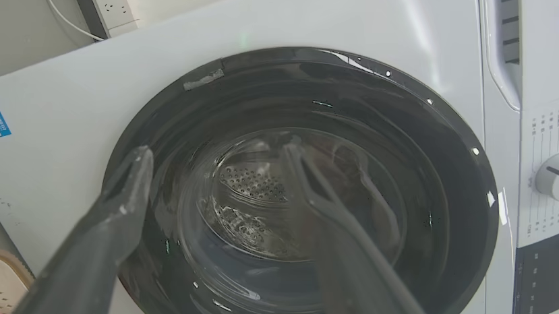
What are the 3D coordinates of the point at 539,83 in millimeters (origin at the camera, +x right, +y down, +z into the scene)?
(294, -85, 411)

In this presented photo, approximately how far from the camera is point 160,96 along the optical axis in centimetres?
37.5

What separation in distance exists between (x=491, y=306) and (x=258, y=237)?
365 millimetres

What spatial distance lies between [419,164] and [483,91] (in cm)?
10.9

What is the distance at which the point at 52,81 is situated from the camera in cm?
39.5

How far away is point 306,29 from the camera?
366 millimetres

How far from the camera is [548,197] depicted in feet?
1.600

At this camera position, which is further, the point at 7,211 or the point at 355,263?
the point at 7,211

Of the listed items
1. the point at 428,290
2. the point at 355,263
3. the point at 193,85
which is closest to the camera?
the point at 355,263

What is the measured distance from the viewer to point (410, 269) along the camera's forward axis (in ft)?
1.562

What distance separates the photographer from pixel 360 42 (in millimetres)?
374

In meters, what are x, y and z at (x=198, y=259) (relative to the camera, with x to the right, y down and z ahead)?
(-0.124, 0.157, 0.508)

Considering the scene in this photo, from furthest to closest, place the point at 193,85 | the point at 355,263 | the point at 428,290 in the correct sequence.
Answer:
the point at 428,290
the point at 193,85
the point at 355,263

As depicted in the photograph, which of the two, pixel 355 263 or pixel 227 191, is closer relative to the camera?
pixel 355 263

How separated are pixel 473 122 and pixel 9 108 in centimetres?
61.2

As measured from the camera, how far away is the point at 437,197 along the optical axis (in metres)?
0.431

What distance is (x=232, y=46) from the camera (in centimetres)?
37.2

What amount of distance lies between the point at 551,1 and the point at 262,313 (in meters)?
0.540

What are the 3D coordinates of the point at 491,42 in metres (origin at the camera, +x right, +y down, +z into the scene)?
(0.229, -0.126, 0.386)

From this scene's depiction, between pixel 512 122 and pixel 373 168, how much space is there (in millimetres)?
166

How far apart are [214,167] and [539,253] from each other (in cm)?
48.1

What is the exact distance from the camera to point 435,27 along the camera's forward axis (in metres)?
0.375
